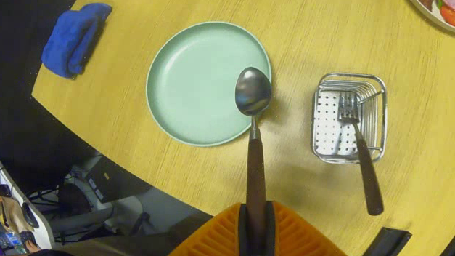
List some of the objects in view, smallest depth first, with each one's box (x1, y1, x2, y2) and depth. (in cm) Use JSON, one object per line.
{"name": "fork with wooden handle", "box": [337, 94, 384, 216], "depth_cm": 31.3}
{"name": "metal wire basket", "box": [311, 73, 388, 164], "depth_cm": 31.9}
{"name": "light green plate", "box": [147, 22, 271, 146], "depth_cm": 37.3}
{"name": "blue towel", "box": [41, 3, 112, 79], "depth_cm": 38.2}

